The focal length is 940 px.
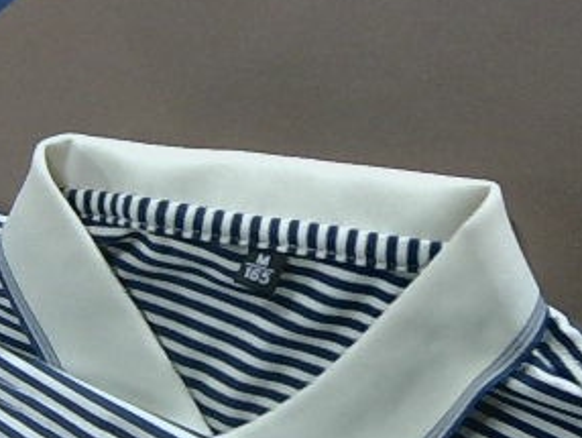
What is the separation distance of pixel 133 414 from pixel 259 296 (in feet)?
0.15

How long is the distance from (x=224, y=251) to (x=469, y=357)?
0.07 m

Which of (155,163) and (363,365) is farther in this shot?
(155,163)

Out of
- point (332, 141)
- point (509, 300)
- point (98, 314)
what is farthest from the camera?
point (332, 141)

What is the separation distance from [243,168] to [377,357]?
2.55 inches

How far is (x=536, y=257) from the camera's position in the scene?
10.95 inches

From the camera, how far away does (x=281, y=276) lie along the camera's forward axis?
257 millimetres

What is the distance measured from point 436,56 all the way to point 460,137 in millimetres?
27

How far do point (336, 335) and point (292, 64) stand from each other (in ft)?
0.34

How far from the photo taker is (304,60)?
0.31 m

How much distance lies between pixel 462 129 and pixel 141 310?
0.11 meters

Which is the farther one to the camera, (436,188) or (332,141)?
(332,141)

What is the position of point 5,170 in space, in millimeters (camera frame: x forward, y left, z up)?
(355, 104, 18)

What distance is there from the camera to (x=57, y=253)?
0.27 meters

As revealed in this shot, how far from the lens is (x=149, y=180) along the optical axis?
0.27 metres

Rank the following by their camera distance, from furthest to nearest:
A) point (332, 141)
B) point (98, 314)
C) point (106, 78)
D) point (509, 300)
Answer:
point (106, 78)
point (332, 141)
point (98, 314)
point (509, 300)

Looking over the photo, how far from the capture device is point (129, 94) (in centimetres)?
33.7

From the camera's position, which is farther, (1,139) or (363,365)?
(1,139)

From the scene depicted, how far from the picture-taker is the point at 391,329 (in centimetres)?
23.7

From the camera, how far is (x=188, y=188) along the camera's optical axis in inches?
10.40

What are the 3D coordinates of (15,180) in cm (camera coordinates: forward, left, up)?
(35.3, 10.0, 1.4)

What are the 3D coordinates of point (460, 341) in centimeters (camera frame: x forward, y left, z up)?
(23.6, -4.3, -3.1)

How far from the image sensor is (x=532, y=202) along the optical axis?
27.9 cm
